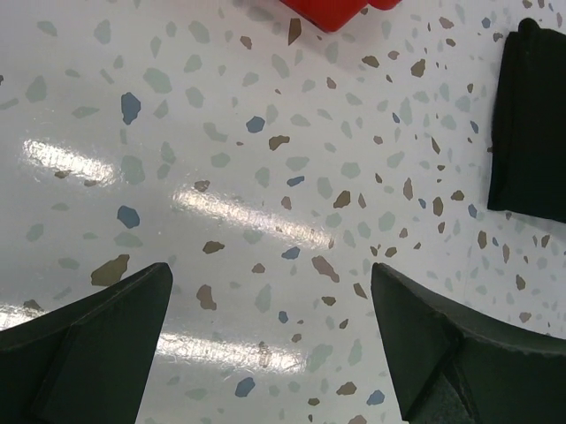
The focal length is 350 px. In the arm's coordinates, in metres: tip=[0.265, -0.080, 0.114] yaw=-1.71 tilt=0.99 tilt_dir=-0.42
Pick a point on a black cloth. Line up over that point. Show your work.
Black cloth: pixel (529, 114)
Spot straight below the gripper: (217, 261)
Gap right in the image ≈ 0.351 m
Gap up in the image ≈ 0.161 m
Image right, in the arm's axes = (cos(yaw), sin(yaw)) = (cos(-1.71), sin(-1.71)) = (-0.139, -0.990)
Image up, in the arm's axes = (-sin(yaw), cos(yaw)) = (0.990, -0.139)
Move = gap right * image right + gap up * image up = 0.351 * (-0.139, -0.990) + 0.161 * (0.990, -0.139) = (0.111, -0.370) m
Target = tip + move = (0.265, -0.080) + (0.111, -0.370) = (0.376, -0.450) m
Length of the move = sqrt(0.111^2 + (-0.370)^2) = 0.386 m
Lined up before the move (within 0.02 m)? 0.386 >= 0.02, so no
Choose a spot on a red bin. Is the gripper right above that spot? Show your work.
Red bin: pixel (329, 15)
Spot straight below the gripper: (217, 261)
Gap right in the image ≈ 0.080 m
Gap up in the image ≈ 0.194 m
Image right, in the arm's axes = (cos(yaw), sin(yaw)) = (cos(-1.71), sin(-1.71)) = (-0.139, -0.990)
Image up, in the arm's axes = (-sin(yaw), cos(yaw)) = (0.990, -0.139)
Move = gap right * image right + gap up * image up = 0.080 * (-0.139, -0.990) + 0.194 * (0.990, -0.139) = (0.181, -0.106) m
Target = tip + move = (0.265, -0.080) + (0.181, -0.106) = (0.446, -0.186) m
Length of the move = sqrt(0.181^2 + (-0.106)^2) = 0.210 m
Lined up (within 0.02 m)? 0.210 >= 0.02, so no
